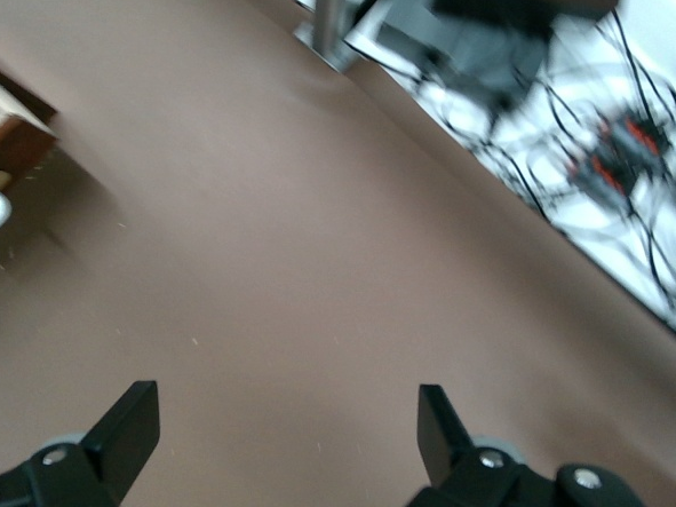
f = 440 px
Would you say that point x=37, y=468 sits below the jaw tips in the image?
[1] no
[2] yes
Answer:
2
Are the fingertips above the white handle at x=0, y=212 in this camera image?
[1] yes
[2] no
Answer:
2
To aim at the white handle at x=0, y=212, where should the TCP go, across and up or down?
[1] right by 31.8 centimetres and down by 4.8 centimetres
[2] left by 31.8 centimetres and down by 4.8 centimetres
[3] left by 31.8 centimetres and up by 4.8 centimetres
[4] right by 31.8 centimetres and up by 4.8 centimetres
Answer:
3
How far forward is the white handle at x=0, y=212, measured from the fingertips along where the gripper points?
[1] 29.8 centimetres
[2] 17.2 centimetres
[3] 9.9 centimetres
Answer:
1
